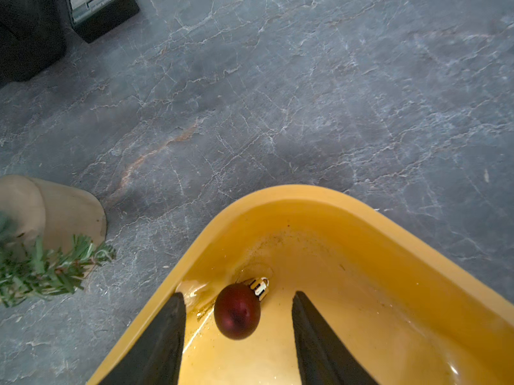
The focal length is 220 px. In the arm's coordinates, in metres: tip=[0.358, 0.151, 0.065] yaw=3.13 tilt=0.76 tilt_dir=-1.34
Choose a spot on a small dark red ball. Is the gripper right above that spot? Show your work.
Small dark red ball: at (237, 313)
Going straight down, the gripper lands at: (253, 295)
Gap right in the image ~ -0.009 m
Gap up in the image ~ -0.008 m
Image right, in the arm's axes = (cos(yaw), sin(yaw)) = (cos(3.13), sin(3.13)) = (-1.000, 0.012)
Image up, in the arm's axes = (-sin(yaw), cos(yaw)) = (-0.012, -1.000)
Move = gap right * image right + gap up * image up = -0.009 * (-1.000, 0.012) + (-0.008) * (-0.012, -1.000) = (0.009, 0.008) m
Goal = tip + move = (0.358, 0.151) + (0.009, 0.008) = (0.367, 0.159) m
Length of the move = sqrt(0.009**2 + 0.008**2) = 0.012 m
Lined up (within 0.02 m)? 0.012 < 0.02, so yes
